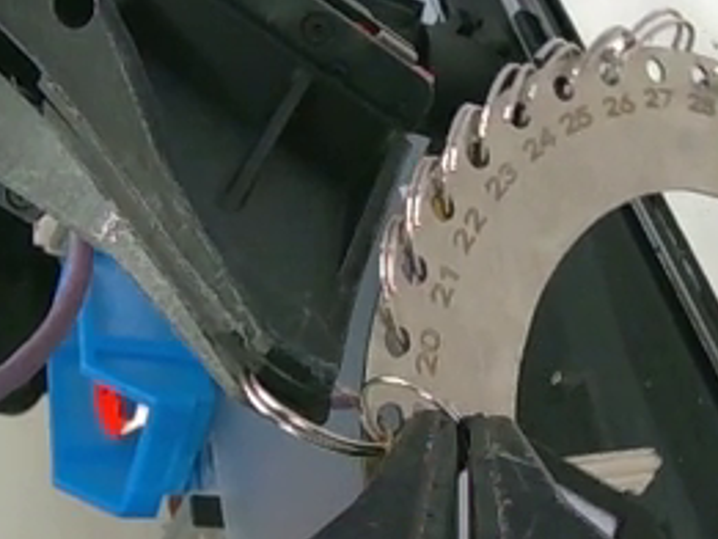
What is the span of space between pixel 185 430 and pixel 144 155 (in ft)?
2.67

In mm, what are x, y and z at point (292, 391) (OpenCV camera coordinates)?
(-9, 17, 151)

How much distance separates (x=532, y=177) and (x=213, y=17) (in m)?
0.07

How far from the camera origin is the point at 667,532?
46.2 centimetres

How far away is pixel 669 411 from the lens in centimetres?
47.7

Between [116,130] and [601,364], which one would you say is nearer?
[116,130]

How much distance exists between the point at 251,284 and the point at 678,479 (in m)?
0.35

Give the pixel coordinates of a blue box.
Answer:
(130, 422)

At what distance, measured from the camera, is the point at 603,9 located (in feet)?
1.89

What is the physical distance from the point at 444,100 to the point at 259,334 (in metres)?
0.47

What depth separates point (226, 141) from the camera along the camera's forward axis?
19.3 centimetres

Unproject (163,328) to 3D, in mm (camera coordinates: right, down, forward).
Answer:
(-171, 53, 992)

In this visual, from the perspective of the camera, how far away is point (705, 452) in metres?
0.45

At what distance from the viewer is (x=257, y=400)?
152 millimetres

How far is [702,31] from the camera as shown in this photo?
0.50 m

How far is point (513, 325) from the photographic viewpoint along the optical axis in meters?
0.16

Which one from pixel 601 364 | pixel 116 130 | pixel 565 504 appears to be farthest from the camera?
pixel 601 364
